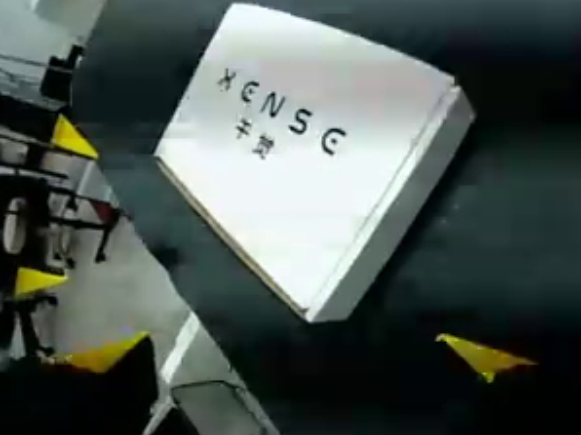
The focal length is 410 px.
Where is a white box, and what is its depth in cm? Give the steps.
Pixel: (309, 139)
Edge pixels: (238, 253), (366, 39)
Apparent span = √((366 - 238)² + (253 - 39)²) = 249 px
Physical span ≈ 15.1 cm
Depth = focal length × physical span / apparent span = 410 × 15.1 / 249 = 24.9 cm
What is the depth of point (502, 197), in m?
0.198
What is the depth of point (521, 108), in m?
0.198
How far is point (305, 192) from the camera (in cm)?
22.8
